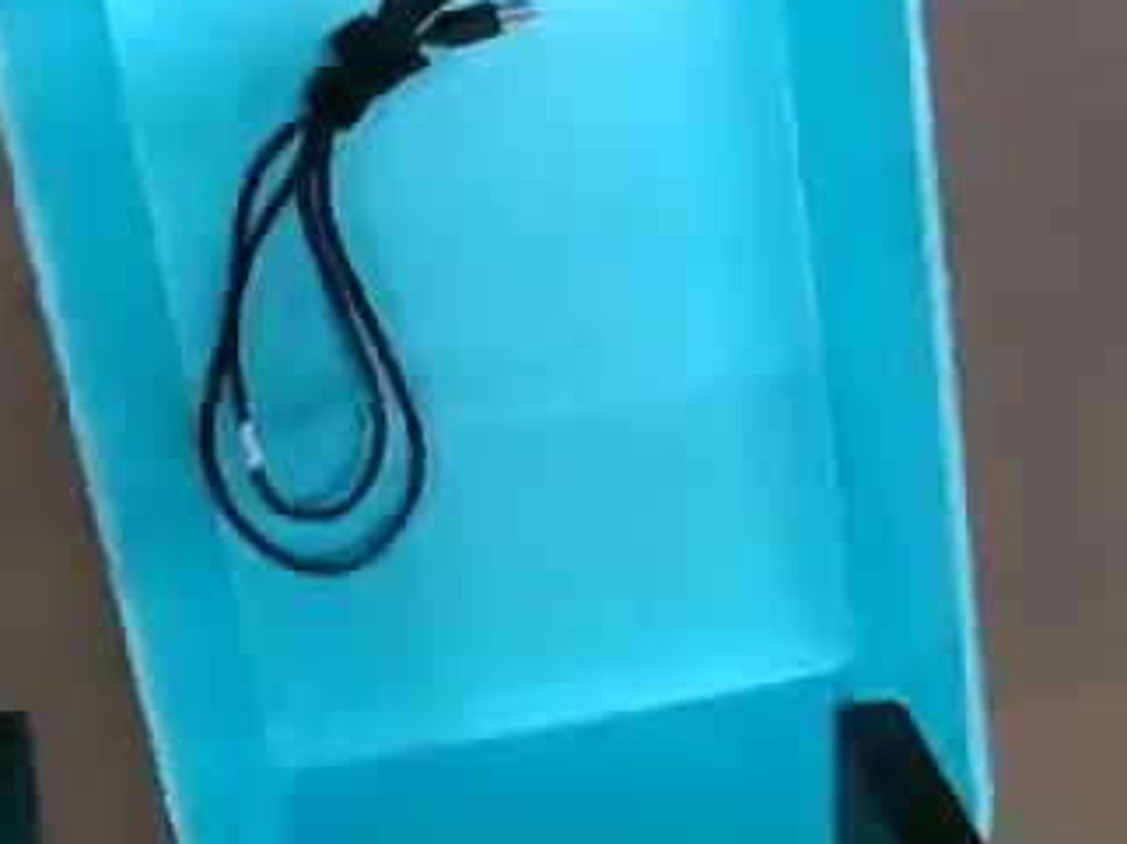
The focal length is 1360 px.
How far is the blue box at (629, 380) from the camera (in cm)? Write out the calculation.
Physical span ≈ 24.9 cm
Opposite edges: (83, 465), (951, 330)
Span in the image = √((951 − 83)² + (465 − 330)²) = 878 px
Distance = focal length × physical span / span in the image = 1360 × 24.9 / 878 = 38.6 cm
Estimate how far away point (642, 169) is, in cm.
46.8
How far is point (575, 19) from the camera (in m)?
0.46
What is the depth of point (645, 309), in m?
0.48
